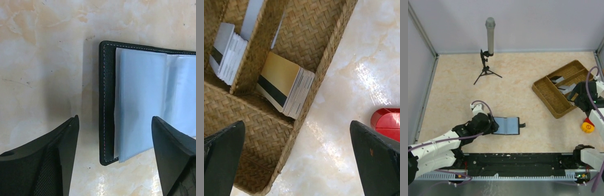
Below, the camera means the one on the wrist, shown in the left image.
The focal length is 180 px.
Does the TCP fall short of the card holder at pixel x=167, y=98 after 6 cm along its heading? Return a boolean.
false

Side offset from my fingertips to the card holder at pixel x=167, y=98?
right 5.6 cm

